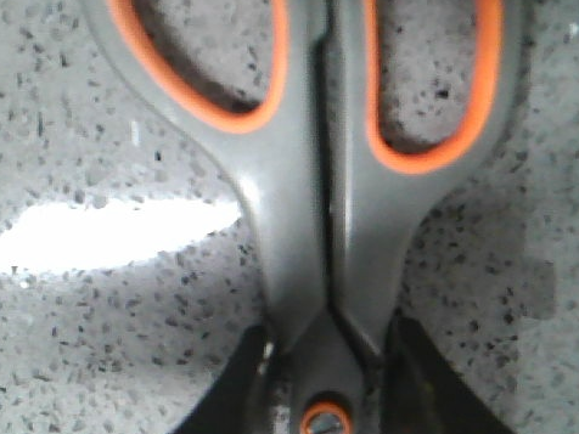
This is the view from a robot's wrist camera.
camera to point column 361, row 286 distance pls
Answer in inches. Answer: The distance between the lens and point column 361, row 286 is 4.6in.
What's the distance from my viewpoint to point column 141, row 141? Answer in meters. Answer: The distance from the camera to point column 141, row 141 is 0.125m.
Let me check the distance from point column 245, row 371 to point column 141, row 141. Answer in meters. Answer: The straight-line distance between point column 245, row 371 and point column 141, row 141 is 0.055m.
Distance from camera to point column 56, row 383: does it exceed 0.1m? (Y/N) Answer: Y
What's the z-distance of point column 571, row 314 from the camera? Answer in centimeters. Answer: Along the camera's viewing axis, point column 571, row 314 is 12.8cm out.
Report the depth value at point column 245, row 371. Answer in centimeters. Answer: Point column 245, row 371 has a depth from the camera of 9.5cm.
